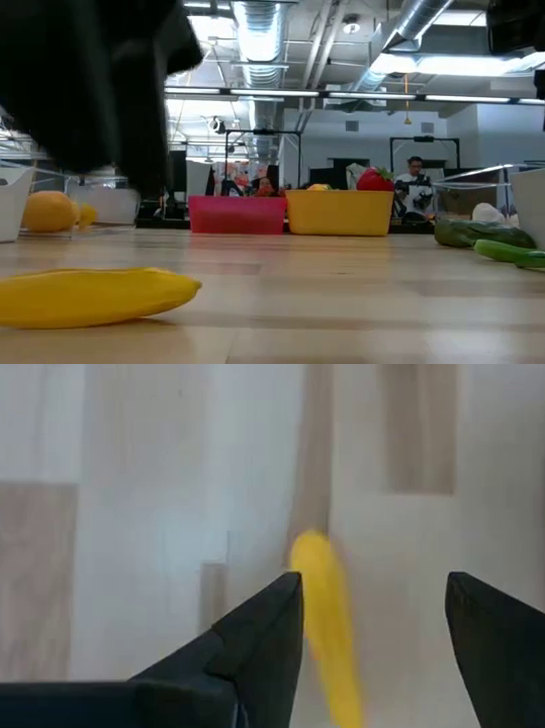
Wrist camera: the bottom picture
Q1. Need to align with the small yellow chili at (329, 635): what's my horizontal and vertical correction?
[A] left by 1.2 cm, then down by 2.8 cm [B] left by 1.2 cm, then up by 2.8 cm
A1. [A]

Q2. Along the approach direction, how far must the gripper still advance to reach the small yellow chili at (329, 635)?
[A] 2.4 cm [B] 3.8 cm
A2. [A]

